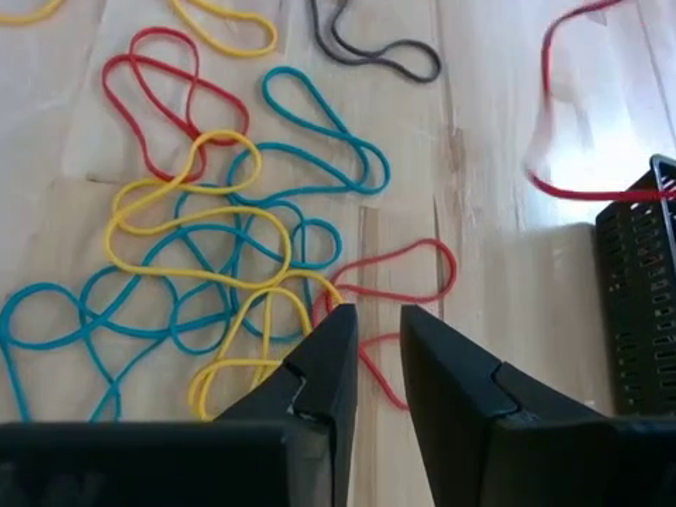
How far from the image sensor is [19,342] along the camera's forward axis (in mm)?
158

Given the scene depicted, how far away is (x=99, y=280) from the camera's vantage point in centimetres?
17.7

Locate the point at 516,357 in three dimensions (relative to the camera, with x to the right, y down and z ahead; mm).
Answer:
(91, 53, 233)

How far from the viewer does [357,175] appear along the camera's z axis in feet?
0.770

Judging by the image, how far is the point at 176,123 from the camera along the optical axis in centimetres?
20.8

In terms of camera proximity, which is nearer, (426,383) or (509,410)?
(509,410)

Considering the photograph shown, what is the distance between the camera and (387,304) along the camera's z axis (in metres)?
0.217

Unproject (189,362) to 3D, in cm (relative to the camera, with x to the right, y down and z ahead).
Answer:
(-5.7, 4.2, 17.9)

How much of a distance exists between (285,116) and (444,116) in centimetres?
9.8

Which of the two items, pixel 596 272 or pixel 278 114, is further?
pixel 596 272

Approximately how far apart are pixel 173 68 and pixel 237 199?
7.1cm

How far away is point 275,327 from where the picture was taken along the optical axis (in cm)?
19.5

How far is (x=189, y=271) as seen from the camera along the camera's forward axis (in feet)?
0.600

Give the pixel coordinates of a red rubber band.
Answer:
(547, 73)

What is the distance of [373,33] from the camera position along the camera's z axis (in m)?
0.272

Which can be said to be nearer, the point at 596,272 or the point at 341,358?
the point at 341,358

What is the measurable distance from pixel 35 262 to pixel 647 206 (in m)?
0.287

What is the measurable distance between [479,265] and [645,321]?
89 millimetres
